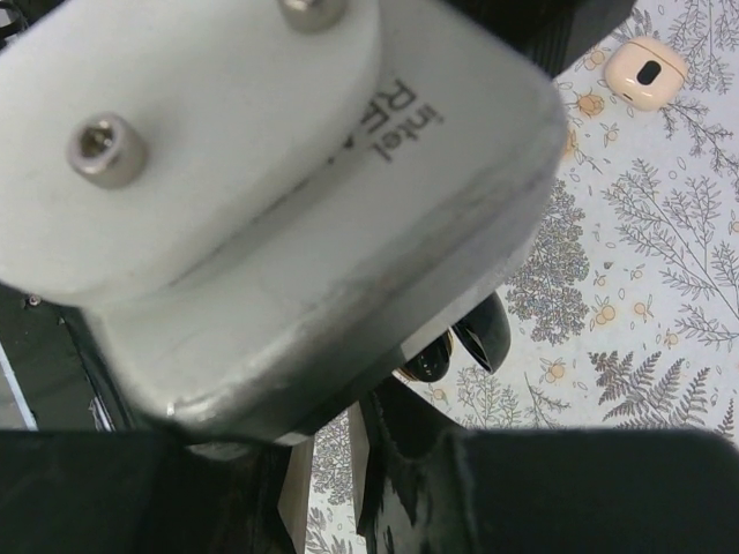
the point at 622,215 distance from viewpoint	404 millimetres
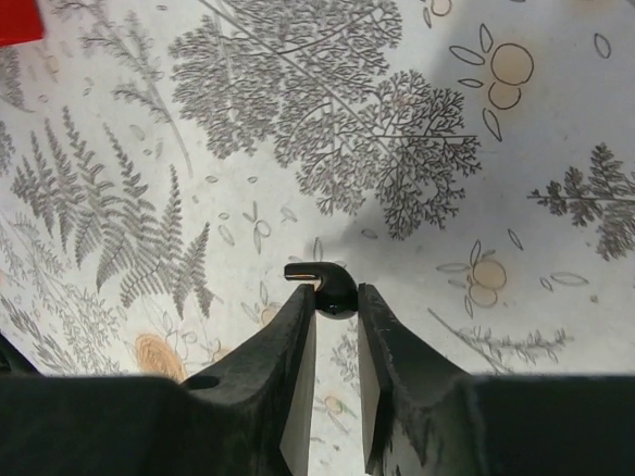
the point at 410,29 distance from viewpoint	128 millimetres
